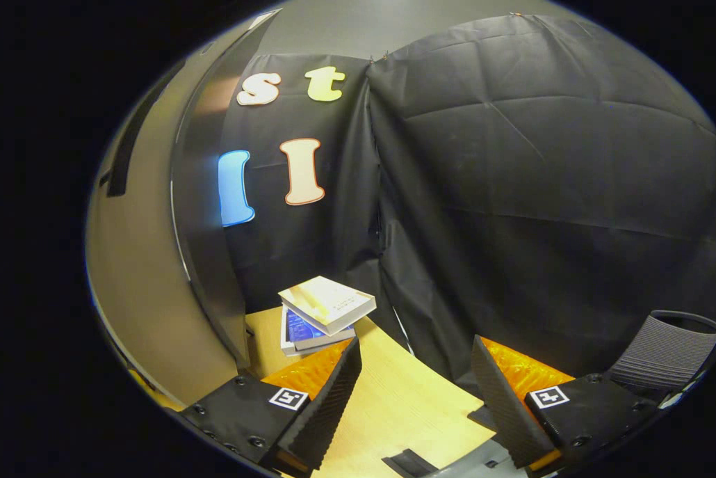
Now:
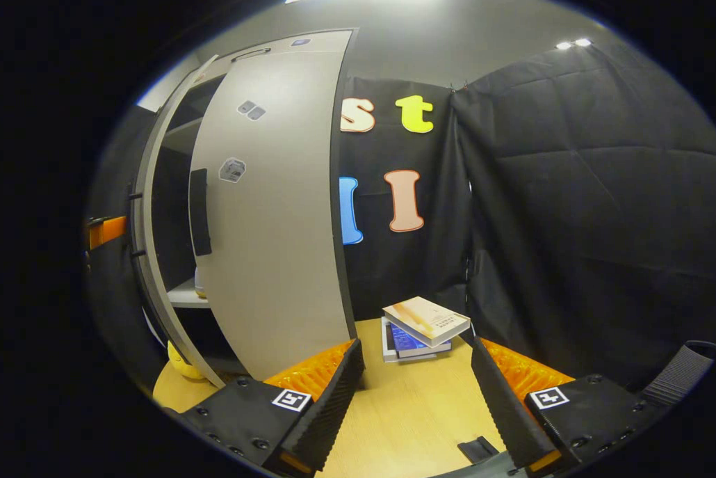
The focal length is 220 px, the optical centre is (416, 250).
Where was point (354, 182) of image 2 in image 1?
[246, 155]
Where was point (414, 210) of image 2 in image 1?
[313, 180]
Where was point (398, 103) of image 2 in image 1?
[308, 74]
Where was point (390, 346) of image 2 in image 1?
[287, 338]
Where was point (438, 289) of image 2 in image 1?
[347, 267]
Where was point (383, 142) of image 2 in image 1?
[284, 112]
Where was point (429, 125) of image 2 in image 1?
[337, 93]
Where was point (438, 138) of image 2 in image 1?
[346, 105]
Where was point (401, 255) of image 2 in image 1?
[299, 231]
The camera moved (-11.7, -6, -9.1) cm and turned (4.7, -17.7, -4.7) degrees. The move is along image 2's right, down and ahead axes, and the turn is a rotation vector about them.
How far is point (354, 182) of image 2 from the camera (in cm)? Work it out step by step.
Same point in image 1: (246, 155)
Lens distortion: too large to triangulate
Depth by eye ≈ 76.6 cm
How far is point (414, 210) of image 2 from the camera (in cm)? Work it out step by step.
Same point in image 1: (313, 180)
Lens distortion: too large to triangulate
Depth by eye ≈ 93.3 cm
